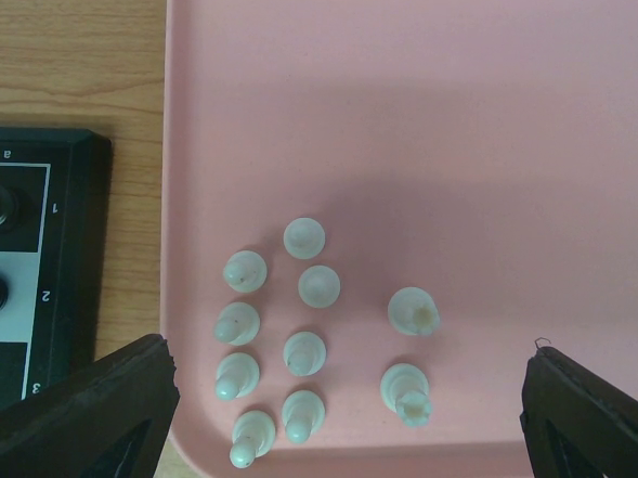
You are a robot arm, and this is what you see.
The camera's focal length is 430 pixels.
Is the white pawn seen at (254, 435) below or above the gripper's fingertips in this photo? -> The white pawn seen at (254, 435) appears below the gripper's fingertips in the photo.
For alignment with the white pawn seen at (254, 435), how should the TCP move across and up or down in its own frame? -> The gripper should go 34 mm to the left and 61 mm down.
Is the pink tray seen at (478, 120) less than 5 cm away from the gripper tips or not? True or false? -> false
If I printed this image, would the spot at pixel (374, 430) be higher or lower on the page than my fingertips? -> The spot at pixel (374, 430) is lower in the image.
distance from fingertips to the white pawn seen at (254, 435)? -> The gap is 76 mm.
